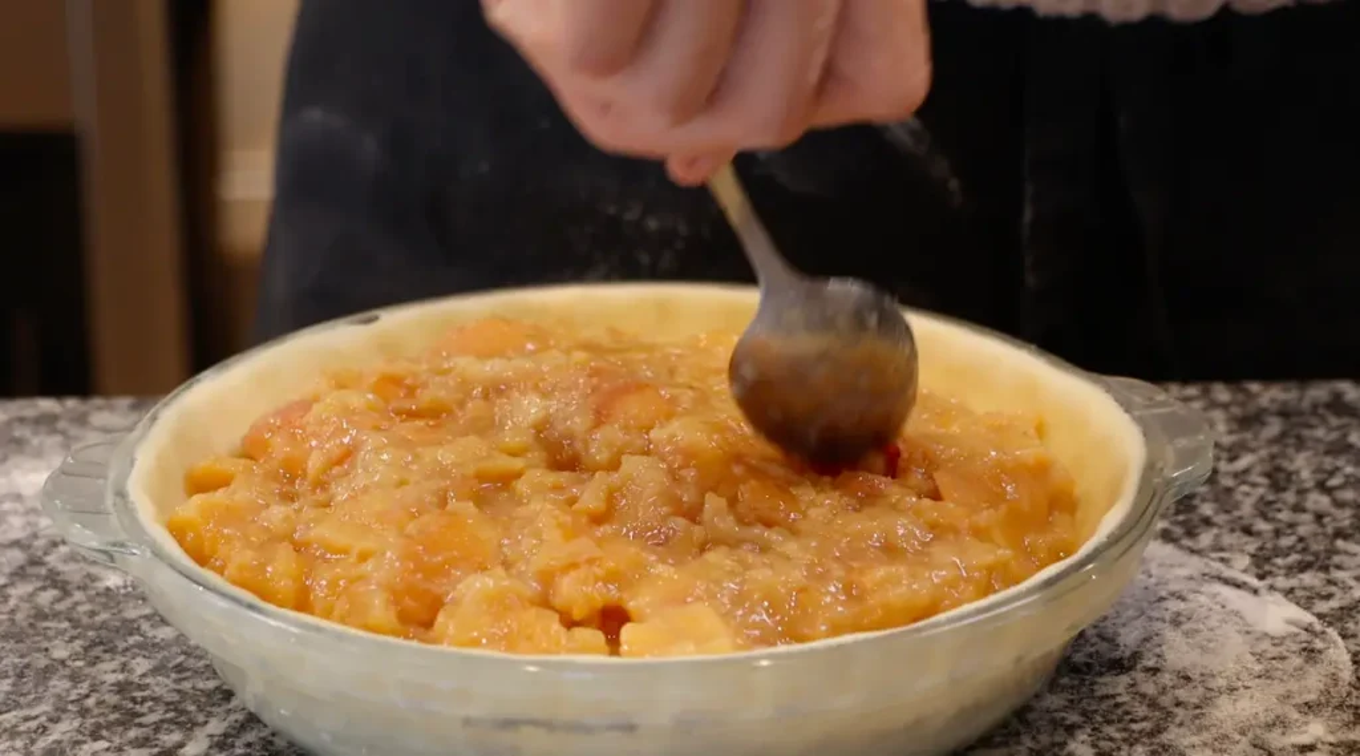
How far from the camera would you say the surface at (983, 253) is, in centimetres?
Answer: 64.8 cm
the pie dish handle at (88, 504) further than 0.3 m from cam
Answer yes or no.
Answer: Yes
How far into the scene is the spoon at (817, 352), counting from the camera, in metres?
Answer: 0.475 m
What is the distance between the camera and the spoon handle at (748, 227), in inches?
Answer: 19.6 in
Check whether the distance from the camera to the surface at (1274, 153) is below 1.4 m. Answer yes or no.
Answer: Yes
